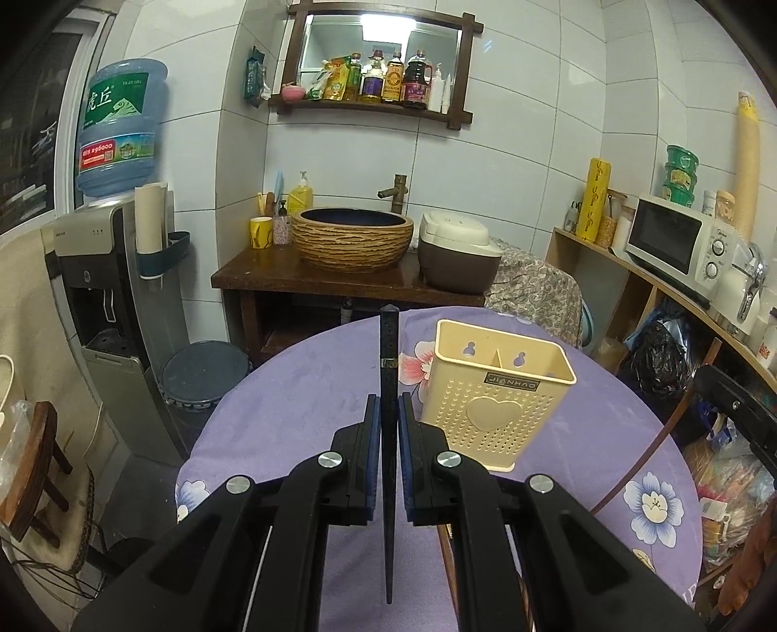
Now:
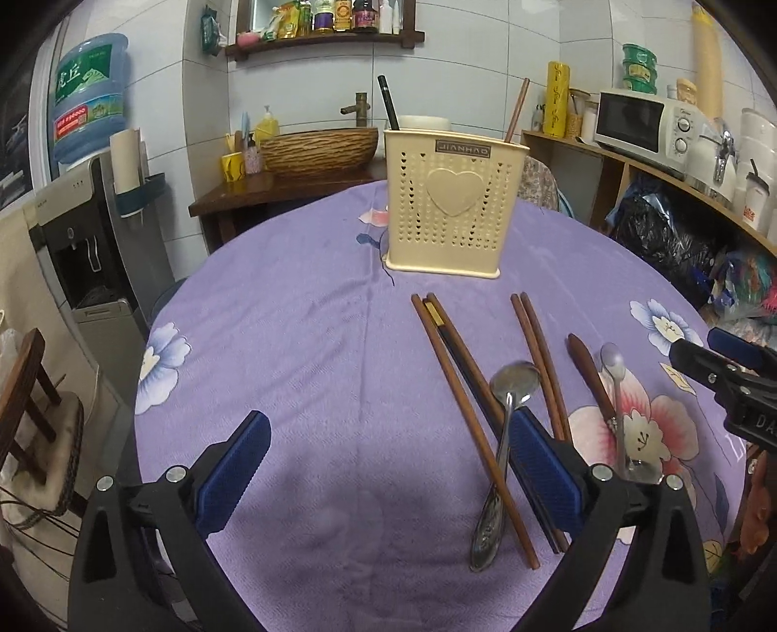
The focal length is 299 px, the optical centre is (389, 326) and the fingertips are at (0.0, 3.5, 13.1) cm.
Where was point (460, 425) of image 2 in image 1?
[453, 623]
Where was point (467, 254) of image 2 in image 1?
[489, 455]
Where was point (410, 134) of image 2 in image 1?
[462, 365]
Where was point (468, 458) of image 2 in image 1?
out of view
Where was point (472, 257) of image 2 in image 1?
[493, 457]
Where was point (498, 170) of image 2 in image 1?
[539, 401]
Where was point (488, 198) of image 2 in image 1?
[522, 420]
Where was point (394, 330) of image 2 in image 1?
[414, 537]
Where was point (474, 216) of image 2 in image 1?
[504, 431]
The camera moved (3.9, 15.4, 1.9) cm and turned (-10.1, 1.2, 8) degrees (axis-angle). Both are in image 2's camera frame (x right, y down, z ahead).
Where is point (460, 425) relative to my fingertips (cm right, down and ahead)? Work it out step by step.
Match in image 1: (453, 623)
Lens distortion: too large to triangulate
Depth ≈ 18.1 cm
Right of the camera ≈ 4.6 cm
Down from the camera ≈ 6.4 cm
Offset = (right, down, depth) − fingertips = (4.6, 6.4, 18.1) − (0.0, 3.5, 13.1) = (4.6, 2.9, 5.0) cm
Between the fingers? no
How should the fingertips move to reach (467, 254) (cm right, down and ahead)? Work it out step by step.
Match in image 1: (489, 455)
Lens distortion: too large to triangulate
Depth ≈ 31.0 cm
Right of the camera ≈ 8.6 cm
Down from the camera ≈ -7.9 cm
Offset = (right, down, depth) − fingertips = (8.6, -7.9, 31.0) − (0.0, 3.5, 13.1) = (8.6, -11.4, 17.9) cm
Between the fingers? no
